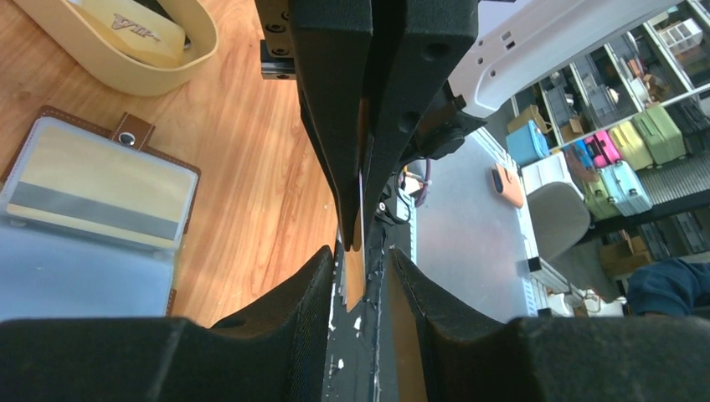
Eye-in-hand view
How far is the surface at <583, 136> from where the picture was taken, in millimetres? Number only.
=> 3530
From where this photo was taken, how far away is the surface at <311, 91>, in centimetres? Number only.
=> 11.2
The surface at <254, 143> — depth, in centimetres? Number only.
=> 34.4
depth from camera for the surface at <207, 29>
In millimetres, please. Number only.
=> 304
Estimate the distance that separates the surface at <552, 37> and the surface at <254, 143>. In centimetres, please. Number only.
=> 28.0
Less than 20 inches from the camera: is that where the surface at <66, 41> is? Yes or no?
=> Yes.
